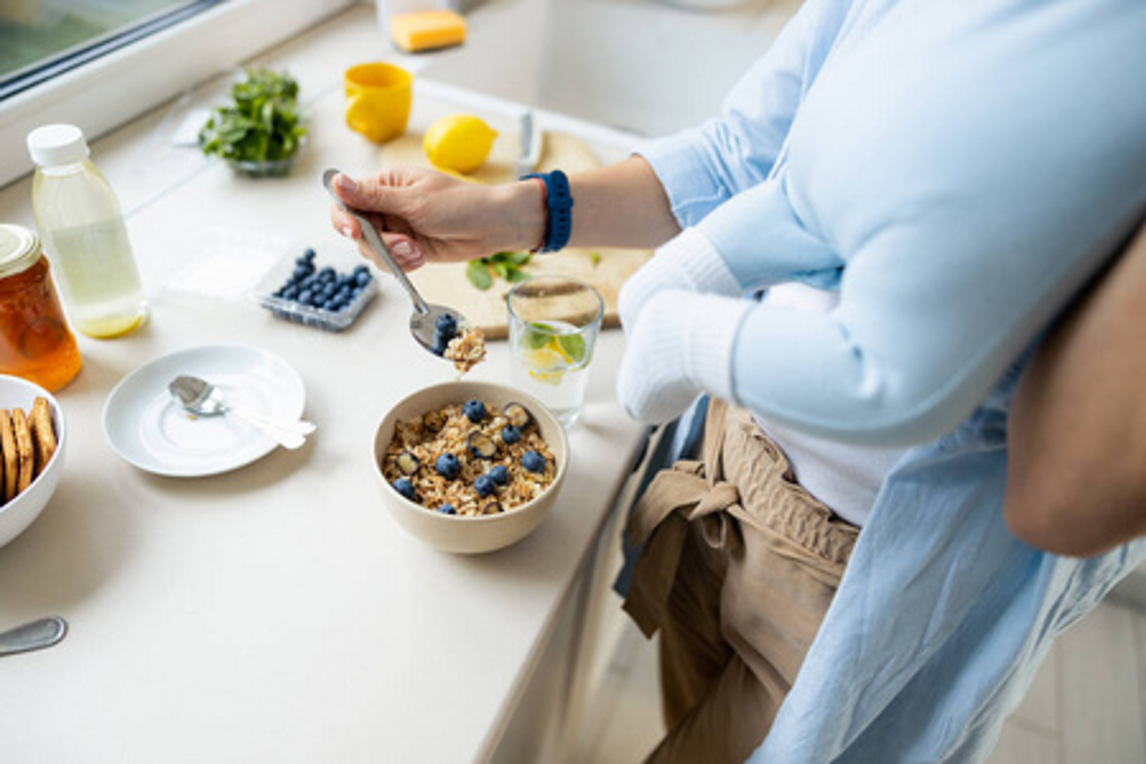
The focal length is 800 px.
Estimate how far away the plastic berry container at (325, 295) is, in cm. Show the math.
Opposite edges: (260, 303), (377, 288)
True size: about 12.5 cm
Size in pixels = sqrt((377 - 260)^2 + (303 - 288)^2) = 118 px
Distance from the camera = focal length * true size / size in pixels = 800 * 12.5 / 118 = 84.7 cm
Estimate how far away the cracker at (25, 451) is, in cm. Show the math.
Opposite edges: (19, 408), (24, 490)
True size: about 6.1 cm
Size in pixels = sqrt((24 - 19)^2 + (490 - 408)^2) = 82 px
Distance from the camera = focal length * true size / size in pixels = 800 * 6.1 / 82 = 59.5 cm
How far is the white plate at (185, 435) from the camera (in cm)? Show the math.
Opposite edges: (102, 412), (305, 410)
True size: about 18.4 cm
Size in pixels = sqrt((305 - 102)^2 + (412 - 410)^2) = 203 px
Distance from the camera = focal length * true size / size in pixels = 800 * 18.4 / 203 = 72.5 cm
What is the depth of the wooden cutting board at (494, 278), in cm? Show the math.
Opposite edges: (379, 155), (619, 155)
True size: about 29.4 cm
Size in pixels = 619 - 379 = 240 px
Distance from the camera = focal length * true size / size in pixels = 800 * 29.4 / 240 = 98.0 cm
